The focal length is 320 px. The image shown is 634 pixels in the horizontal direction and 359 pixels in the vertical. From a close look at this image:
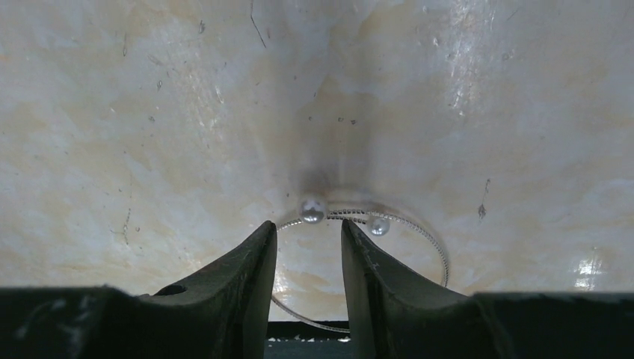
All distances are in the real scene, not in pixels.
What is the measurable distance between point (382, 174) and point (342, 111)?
1.37 inches

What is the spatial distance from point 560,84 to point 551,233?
7.5 centimetres

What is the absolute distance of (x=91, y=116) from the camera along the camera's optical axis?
150 millimetres

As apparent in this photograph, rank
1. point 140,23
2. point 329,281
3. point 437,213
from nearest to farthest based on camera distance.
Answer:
point 140,23
point 437,213
point 329,281

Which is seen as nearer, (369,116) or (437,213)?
(369,116)

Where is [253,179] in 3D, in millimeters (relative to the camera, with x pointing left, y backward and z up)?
(31, -158, 1)

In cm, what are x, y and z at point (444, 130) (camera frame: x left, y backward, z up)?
(-5.2, -13.2, 2.1)

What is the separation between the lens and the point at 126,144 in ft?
0.513

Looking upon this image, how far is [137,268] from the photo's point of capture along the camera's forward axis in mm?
212

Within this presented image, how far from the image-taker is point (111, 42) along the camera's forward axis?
0.128 meters

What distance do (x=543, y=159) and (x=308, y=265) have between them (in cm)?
12.7

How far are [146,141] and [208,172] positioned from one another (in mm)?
32

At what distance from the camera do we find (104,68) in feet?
0.445

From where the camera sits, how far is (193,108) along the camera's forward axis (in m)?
0.141

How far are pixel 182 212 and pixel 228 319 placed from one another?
0.129 meters

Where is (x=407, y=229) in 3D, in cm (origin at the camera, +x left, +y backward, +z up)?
(-4.6, -16.4, -2.4)

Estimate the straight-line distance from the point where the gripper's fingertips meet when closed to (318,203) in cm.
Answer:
1.5

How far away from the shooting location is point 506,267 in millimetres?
169

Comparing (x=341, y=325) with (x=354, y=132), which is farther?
(x=341, y=325)

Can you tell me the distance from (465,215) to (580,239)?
0.057 m

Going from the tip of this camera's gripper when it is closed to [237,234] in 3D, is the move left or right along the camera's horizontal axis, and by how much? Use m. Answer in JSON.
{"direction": "left", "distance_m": 0.041}

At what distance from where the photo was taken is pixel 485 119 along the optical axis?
4.99 inches

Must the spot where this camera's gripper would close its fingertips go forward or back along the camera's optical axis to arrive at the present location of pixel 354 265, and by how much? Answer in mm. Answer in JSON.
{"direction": "back", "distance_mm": 46}

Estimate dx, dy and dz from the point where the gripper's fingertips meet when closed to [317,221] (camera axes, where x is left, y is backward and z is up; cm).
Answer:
(-0.4, -1.0, 0.1)

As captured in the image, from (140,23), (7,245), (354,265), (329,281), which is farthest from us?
(7,245)

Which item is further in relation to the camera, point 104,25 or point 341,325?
point 341,325

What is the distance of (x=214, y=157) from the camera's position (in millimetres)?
154
